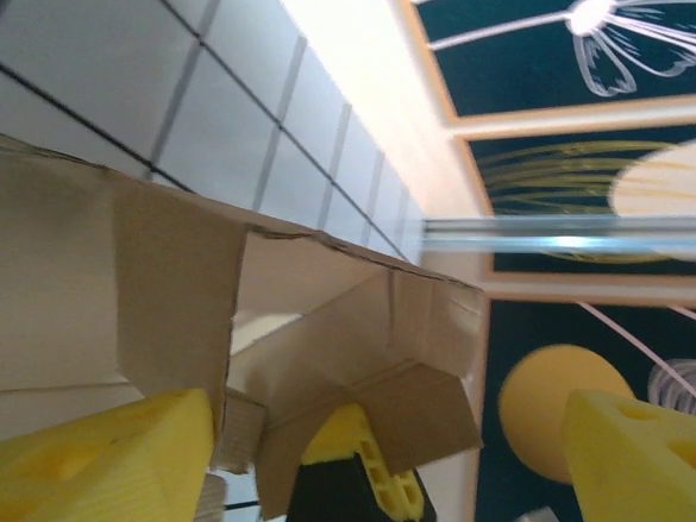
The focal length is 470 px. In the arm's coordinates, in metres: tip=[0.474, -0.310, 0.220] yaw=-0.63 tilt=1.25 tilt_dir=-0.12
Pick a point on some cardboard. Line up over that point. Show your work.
Cardboard: at (393, 331)
Where the gripper would land: (215, 387)
Error right in the image ≈ 0.145 m
Error up in the image ≈ -0.012 m, ignoring height (the point only appears above the landing spot because of the viewpoint)
Image right, in the arm's axes = (cos(yaw), sin(yaw)) = (cos(-0.63), sin(-0.63)) = (0.808, -0.589)
Image up, in the arm's axes = (-sin(yaw), cos(yaw)) = (0.589, 0.808)
Move = error right × image right + error up × image up = 0.145 × (0.808, -0.589) + (-0.012) × (0.589, 0.808) = (0.110, -0.095) m
Goal = tip + move = (0.474, -0.310) + (0.110, -0.095) = (0.584, -0.405) m
Length of the move = √(0.110² + (-0.095)²) = 0.145 m
Already lined up (within 0.02 m)? 0.145 ≥ 0.02, so no
